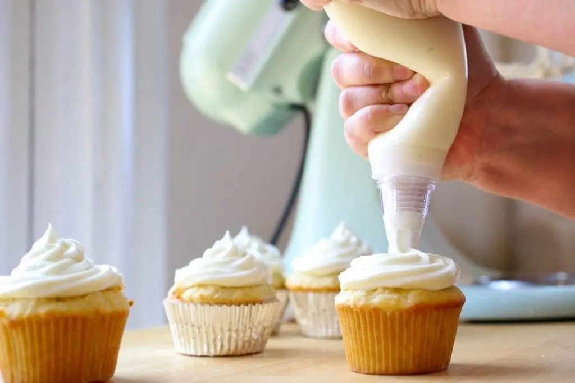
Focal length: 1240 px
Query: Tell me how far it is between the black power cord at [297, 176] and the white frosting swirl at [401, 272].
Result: 0.445 m
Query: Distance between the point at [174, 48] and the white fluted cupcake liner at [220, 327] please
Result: 0.418 m
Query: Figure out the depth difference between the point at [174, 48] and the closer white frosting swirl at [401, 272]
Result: 0.451 m
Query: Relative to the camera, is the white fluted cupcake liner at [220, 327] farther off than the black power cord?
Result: No
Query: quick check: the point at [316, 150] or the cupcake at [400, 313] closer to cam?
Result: The cupcake at [400, 313]
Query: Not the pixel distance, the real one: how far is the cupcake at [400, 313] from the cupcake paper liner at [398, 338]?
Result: 0.015 m
